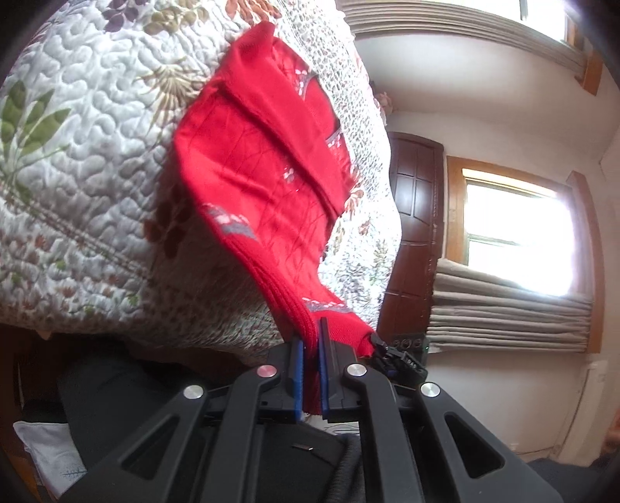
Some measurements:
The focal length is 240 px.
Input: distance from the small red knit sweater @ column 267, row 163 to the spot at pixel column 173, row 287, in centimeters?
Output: 21.7
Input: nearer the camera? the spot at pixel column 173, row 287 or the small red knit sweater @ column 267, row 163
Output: spot at pixel column 173, row 287
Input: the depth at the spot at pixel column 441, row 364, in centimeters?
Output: 125.9
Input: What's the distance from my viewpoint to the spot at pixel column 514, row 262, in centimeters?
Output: 134.4
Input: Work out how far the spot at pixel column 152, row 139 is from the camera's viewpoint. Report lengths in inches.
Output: 7.1
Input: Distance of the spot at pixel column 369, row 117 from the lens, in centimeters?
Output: 59.2
